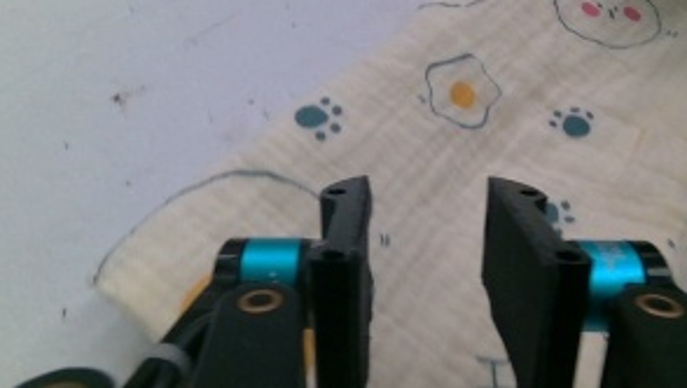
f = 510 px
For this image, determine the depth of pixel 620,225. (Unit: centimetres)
Roughly 16.8cm from the viewpoint.
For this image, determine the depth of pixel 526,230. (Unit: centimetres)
Roughly 7.8cm from the viewpoint.
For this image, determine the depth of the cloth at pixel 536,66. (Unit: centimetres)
Roughly 21.2cm from the viewpoint.
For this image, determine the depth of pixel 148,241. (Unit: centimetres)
Roughly 15.1cm from the viewpoint.
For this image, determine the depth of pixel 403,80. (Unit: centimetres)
Roughly 19.9cm from the viewpoint.
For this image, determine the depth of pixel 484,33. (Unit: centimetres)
Roughly 22.0cm from the viewpoint.
